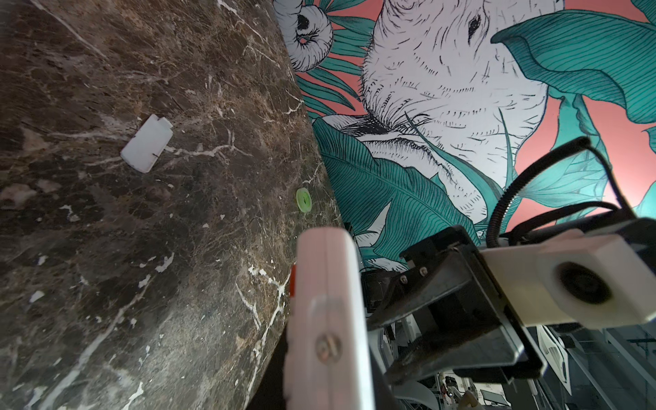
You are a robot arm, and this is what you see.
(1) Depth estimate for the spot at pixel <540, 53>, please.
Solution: 0.560 meters.
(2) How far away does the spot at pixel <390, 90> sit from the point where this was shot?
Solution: 0.674 meters.
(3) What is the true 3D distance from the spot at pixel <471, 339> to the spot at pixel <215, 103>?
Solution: 0.368 meters.
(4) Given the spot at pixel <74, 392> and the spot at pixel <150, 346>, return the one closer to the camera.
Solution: The spot at pixel <74, 392>.
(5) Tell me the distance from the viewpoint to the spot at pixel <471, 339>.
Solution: 0.142 meters.
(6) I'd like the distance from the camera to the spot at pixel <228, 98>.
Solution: 0.355 meters.
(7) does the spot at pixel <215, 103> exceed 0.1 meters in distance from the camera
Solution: Yes.
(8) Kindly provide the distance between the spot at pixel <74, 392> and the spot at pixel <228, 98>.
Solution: 0.333 meters.
